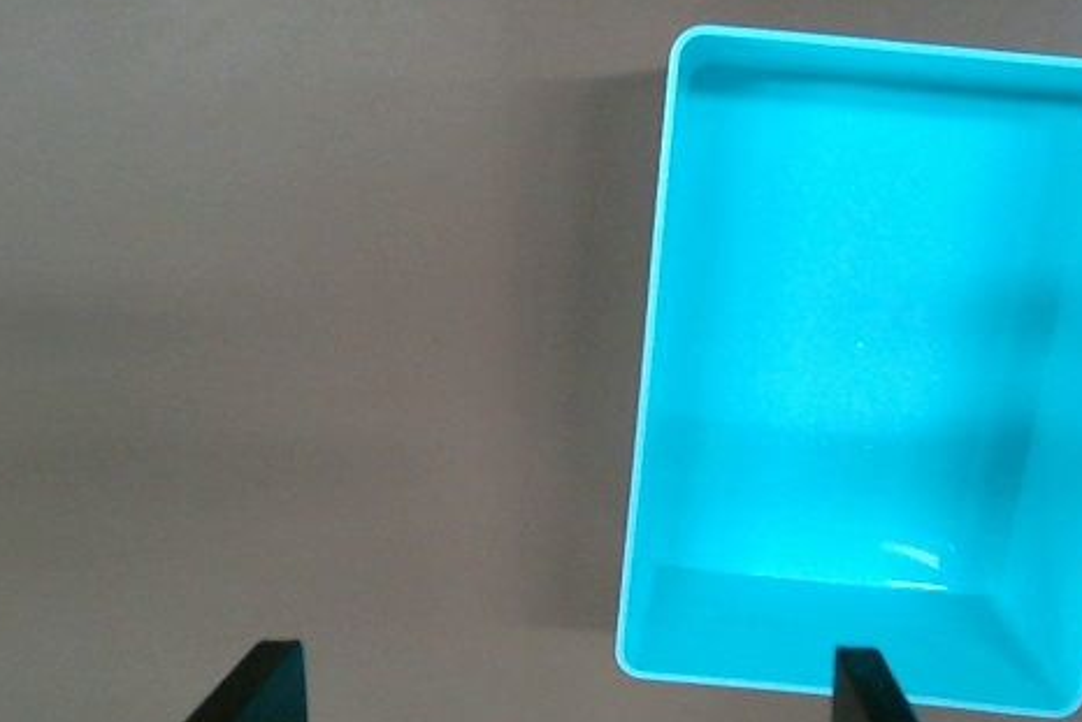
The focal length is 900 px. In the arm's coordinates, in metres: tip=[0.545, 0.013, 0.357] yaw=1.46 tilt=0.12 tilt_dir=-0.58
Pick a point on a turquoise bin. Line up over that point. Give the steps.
Turquoise bin: at (922, 251)
Spot straight below the gripper: (643, 320)
Error right in the picture ~ 0.142 m
Error up in the picture ~ 0.034 m
Picture right, in the arm's axes = (cos(yaw), sin(yaw)) = (cos(1.46), sin(1.46)) = (0.111, 0.994)
Picture up, in the arm's axes = (-sin(yaw), cos(yaw)) = (-0.994, 0.111)
Move = error right * picture right + error up * picture up = 0.142 * (0.111, 0.994) + 0.034 * (-0.994, 0.111) = (-0.018, 0.145) m
Goal = tip + move = (0.545, 0.013) + (-0.018, 0.145) = (0.527, 0.158) m
Distance to move = sqrt((-0.018)**2 + 0.145**2) = 0.146 m
Lined up already (within 0.02 m)? 0.146 >= 0.02, so no
